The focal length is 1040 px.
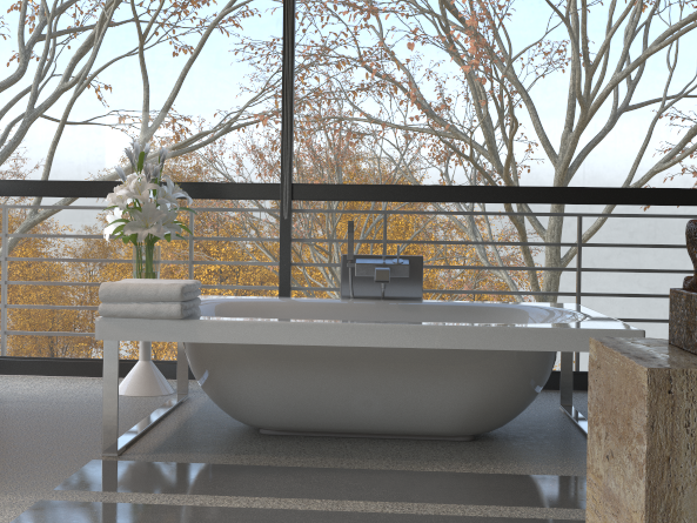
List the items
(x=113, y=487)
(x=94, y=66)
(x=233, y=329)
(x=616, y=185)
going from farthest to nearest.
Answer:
1. (x=94, y=66)
2. (x=616, y=185)
3. (x=233, y=329)
4. (x=113, y=487)

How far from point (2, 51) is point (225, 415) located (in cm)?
467

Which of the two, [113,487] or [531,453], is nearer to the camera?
[113,487]

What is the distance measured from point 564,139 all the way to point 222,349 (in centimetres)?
1557

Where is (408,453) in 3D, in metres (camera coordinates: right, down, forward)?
(0.22, 0.72, 3.95)

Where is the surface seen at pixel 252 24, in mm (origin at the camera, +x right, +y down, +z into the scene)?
(-718, -1767, 7701)

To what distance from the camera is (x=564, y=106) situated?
24.0 ft

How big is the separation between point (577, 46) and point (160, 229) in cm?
1491

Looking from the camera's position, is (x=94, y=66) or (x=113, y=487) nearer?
(x=113, y=487)

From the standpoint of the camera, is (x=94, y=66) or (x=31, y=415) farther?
(x=94, y=66)

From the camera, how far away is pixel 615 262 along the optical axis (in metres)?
7.32

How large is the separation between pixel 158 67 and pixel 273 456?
14.8 ft

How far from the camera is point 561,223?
19.2 m

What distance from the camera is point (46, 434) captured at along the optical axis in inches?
163

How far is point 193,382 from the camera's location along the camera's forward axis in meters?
5.60

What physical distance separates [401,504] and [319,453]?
0.76 meters

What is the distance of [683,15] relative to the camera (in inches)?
299

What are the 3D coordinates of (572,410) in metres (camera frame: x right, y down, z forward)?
(1.03, 0.69, 4.85)

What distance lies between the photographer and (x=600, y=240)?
23.9 ft

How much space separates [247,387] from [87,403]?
1188mm

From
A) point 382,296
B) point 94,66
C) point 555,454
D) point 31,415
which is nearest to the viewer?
point 555,454

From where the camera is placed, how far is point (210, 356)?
4.03 m

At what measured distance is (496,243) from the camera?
8903mm
